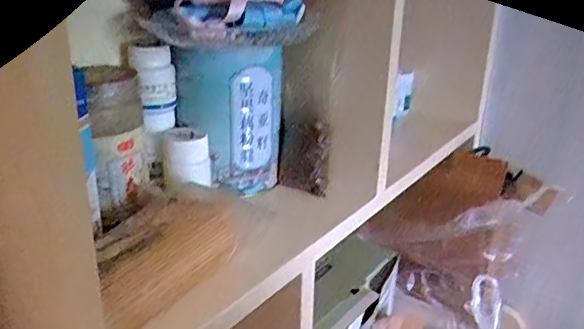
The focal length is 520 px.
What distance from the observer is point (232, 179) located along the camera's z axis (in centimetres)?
46.9

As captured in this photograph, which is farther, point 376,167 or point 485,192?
point 485,192

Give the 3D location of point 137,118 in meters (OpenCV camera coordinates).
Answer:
(-0.118, -0.036, 0.402)

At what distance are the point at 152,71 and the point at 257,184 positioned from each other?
13.5 cm

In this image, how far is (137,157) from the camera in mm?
402

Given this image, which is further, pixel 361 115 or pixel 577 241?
pixel 577 241

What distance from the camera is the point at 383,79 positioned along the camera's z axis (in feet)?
1.435

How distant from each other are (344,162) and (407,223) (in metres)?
0.192

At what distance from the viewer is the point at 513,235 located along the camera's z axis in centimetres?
62.1

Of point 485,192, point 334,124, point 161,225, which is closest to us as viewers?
point 161,225

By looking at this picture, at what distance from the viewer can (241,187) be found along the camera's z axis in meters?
0.474

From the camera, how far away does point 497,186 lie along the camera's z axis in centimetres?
61.4

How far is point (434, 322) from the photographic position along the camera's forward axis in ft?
1.959

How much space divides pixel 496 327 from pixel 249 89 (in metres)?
0.375

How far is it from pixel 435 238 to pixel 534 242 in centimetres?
11.7

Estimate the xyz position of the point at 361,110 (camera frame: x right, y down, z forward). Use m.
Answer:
(0.062, -0.047, 0.465)

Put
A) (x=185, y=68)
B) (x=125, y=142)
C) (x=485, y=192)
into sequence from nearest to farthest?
(x=125, y=142), (x=185, y=68), (x=485, y=192)

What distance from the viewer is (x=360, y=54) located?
1.474 ft

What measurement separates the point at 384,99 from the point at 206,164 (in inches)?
6.34

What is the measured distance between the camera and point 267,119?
466 mm

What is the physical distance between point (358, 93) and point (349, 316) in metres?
0.203

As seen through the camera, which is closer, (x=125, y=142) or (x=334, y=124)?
(x=125, y=142)

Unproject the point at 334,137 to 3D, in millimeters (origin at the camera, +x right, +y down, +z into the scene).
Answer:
(40, -26, 495)
